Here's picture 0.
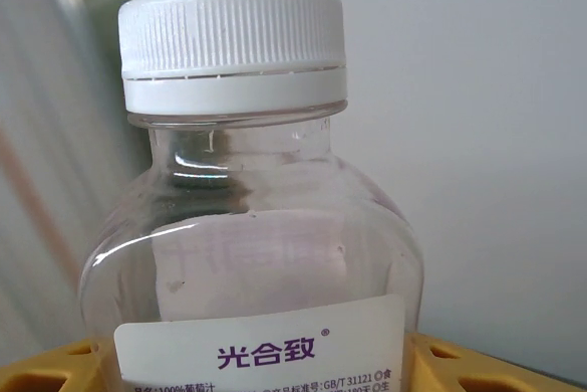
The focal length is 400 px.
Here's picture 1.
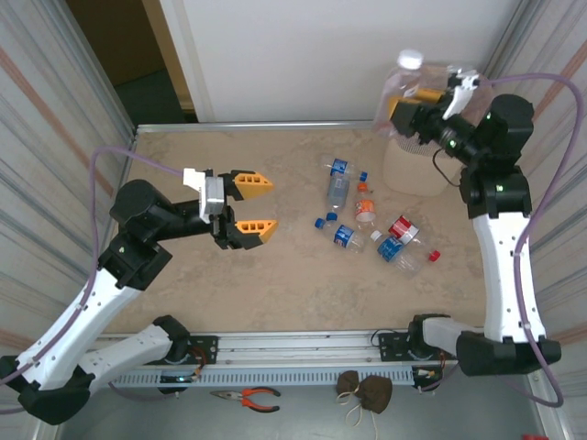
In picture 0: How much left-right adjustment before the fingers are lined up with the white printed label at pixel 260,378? Left by 0.1 cm.
